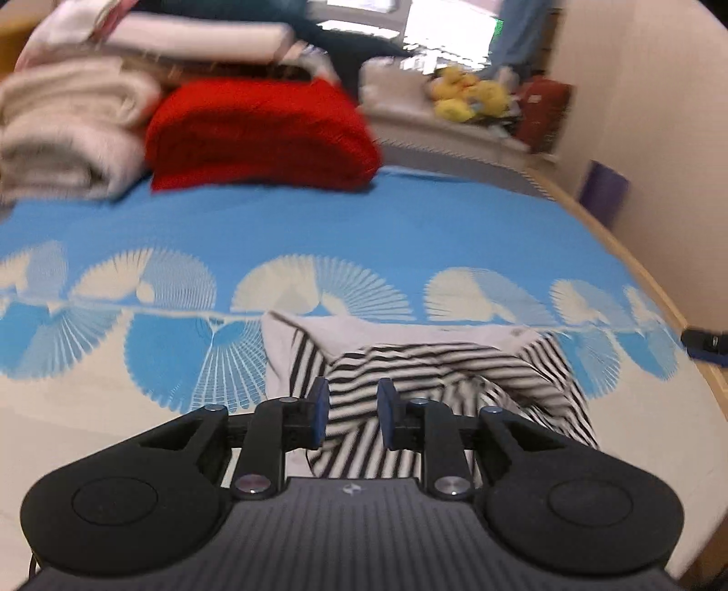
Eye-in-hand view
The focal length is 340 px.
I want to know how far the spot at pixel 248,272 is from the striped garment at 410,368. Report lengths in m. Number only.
0.31

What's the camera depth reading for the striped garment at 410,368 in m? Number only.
0.40

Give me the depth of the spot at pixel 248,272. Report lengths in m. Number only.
0.54

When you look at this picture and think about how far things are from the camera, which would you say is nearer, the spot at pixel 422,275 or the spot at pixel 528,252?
spot at pixel 422,275

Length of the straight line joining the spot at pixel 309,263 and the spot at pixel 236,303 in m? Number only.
0.16

